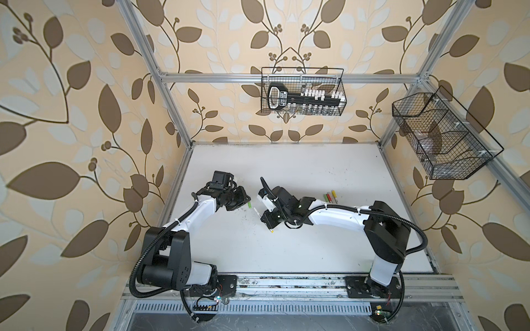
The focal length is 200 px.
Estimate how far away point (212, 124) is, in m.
1.190
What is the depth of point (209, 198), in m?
0.620
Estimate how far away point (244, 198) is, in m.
0.784
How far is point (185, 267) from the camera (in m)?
0.458
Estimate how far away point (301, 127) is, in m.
1.191
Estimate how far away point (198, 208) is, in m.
0.559
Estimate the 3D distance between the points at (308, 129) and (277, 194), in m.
0.648
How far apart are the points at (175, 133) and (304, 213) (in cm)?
91.4
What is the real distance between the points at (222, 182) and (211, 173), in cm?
4.8
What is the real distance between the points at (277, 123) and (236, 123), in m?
0.237
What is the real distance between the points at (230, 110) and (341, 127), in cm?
64.1
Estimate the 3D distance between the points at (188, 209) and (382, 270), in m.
0.564
